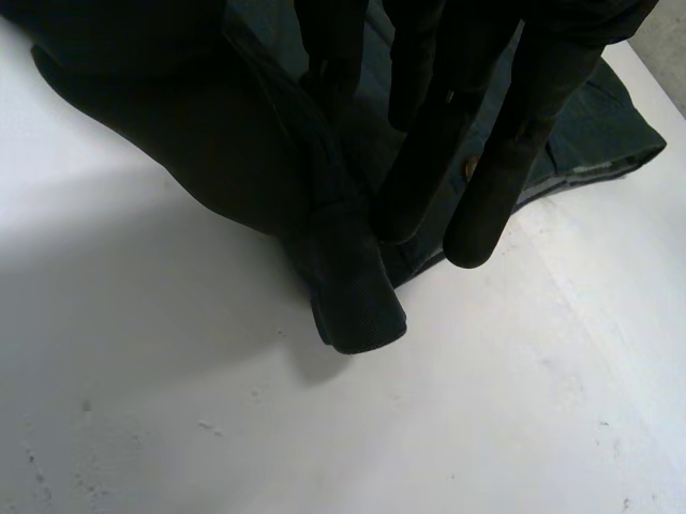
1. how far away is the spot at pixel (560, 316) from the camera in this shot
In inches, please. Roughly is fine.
9 inches
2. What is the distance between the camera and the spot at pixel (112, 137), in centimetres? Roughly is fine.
14 centimetres
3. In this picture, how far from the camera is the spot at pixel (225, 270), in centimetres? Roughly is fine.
14 centimetres
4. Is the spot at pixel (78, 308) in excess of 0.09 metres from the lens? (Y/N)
Y
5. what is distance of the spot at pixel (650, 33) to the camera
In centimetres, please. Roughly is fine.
60 centimetres
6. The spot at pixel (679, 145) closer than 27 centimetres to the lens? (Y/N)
N
